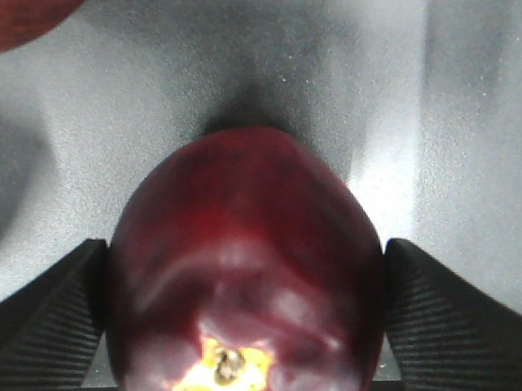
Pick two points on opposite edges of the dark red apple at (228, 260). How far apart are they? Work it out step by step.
Real size ≈ 6.7 cm
Edge pixels: (110, 260), (382, 260)
Apparent size = 382 − 110 = 272 px
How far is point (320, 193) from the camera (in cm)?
10.8
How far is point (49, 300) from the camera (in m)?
0.094
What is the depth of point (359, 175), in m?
0.159
